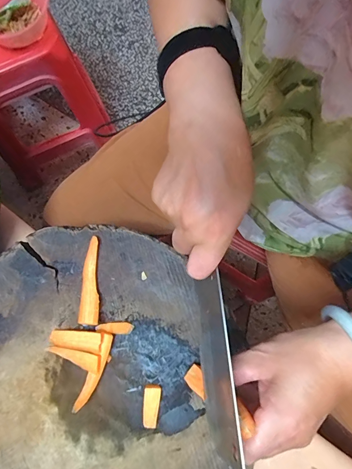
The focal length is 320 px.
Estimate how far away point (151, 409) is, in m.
0.327
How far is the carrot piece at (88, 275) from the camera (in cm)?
36.1
